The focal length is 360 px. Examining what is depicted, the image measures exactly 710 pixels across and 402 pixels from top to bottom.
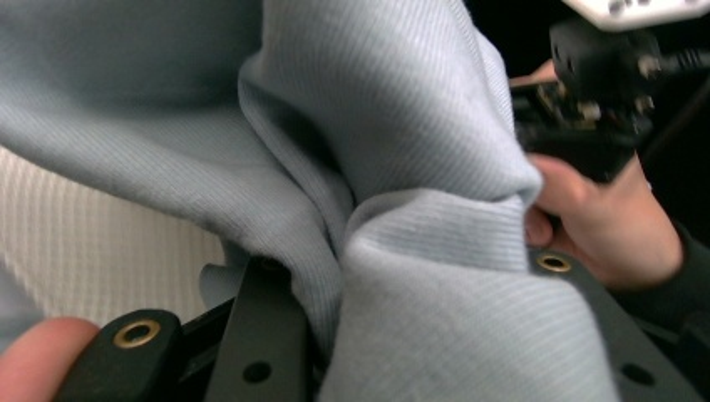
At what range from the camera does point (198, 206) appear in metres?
0.089

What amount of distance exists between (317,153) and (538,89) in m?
0.156

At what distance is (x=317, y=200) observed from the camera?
95 mm

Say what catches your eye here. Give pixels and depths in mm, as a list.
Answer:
- grey-blue cloth [436,252]: 70 mm

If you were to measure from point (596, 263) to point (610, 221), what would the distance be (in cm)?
3.3

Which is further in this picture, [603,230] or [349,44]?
[603,230]

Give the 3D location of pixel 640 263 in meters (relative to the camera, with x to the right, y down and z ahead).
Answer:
(0.153, 0.034, 0.194)

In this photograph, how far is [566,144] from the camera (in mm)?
179

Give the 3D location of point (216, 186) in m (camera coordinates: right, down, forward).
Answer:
(-0.034, -0.004, 0.090)

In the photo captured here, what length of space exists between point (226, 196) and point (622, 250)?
20.3cm

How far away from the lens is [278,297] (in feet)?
0.263

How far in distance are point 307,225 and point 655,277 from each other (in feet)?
0.680

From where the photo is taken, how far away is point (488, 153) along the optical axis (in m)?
0.072

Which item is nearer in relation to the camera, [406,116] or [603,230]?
[406,116]

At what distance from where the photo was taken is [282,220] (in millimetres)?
89

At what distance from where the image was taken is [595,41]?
16.8 centimetres

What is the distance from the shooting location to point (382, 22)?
2.75 inches
